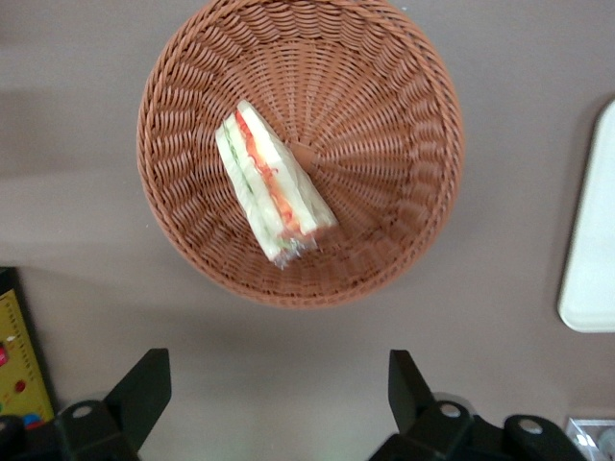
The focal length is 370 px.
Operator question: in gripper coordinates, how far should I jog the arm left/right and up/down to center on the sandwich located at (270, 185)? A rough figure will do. You'd move 19 mm left and 69 mm up.
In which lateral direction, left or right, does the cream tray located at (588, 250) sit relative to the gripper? Right for the cream tray located at (588, 250).
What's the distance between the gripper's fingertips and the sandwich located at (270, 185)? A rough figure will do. 163 mm from the fingertips.
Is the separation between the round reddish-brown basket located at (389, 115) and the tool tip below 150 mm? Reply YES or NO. NO.
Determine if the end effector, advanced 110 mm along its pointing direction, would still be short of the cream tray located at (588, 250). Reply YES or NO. YES.
